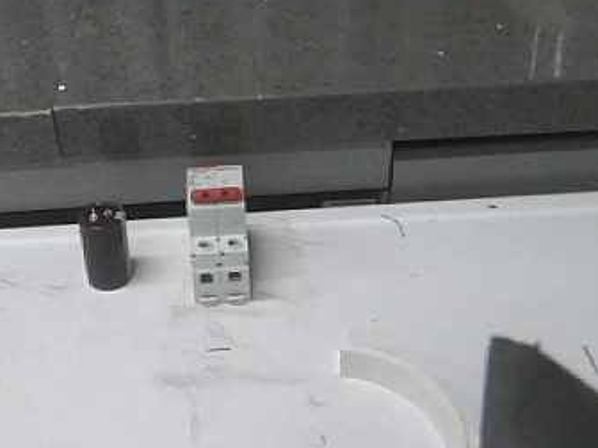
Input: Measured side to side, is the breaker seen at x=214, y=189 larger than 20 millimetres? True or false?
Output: True
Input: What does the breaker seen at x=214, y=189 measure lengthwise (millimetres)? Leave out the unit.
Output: 82
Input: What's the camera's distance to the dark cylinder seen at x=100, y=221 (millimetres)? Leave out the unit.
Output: 538
